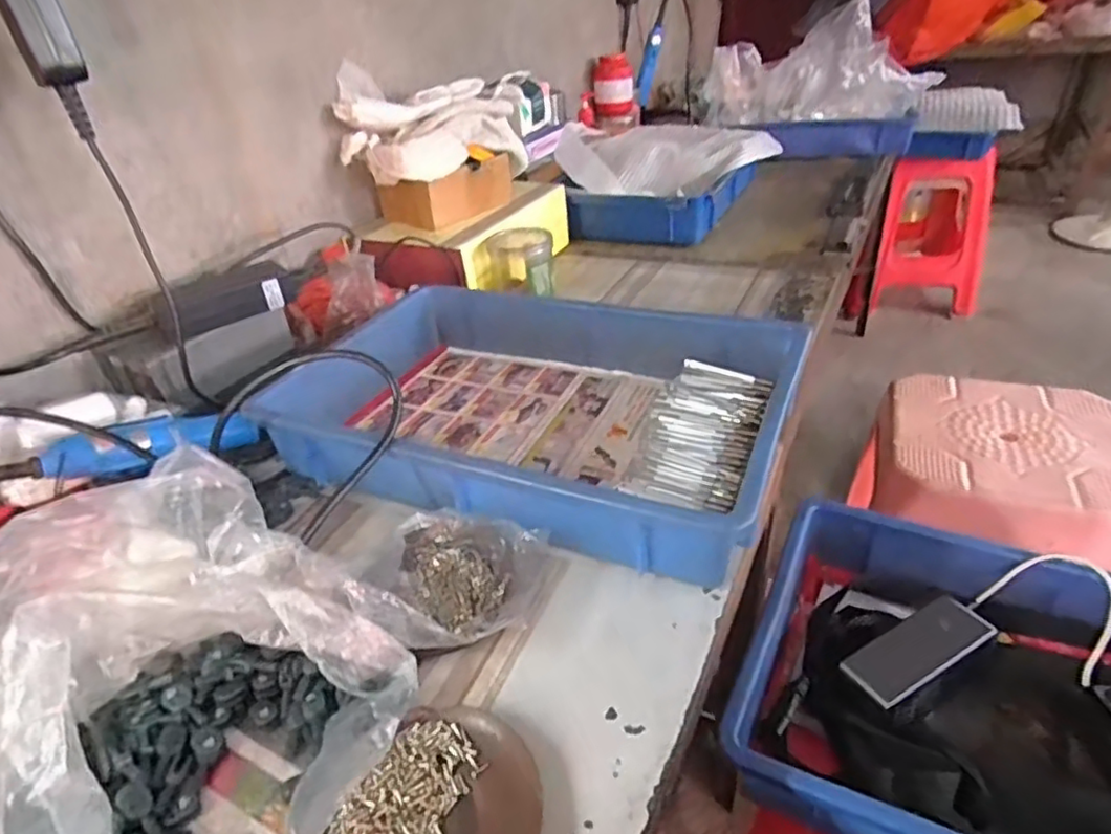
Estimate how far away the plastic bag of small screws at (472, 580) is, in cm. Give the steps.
Edges: (364, 571), (557, 570)
True size ≈ 13.7 cm
Size in the image = √((557 − 364)² + (571 − 570)²) = 193 px
Focal length ≈ 660 px
Depth = focal length × true size / size in the image = 660 × 13.7 / 193 = 46.8 cm
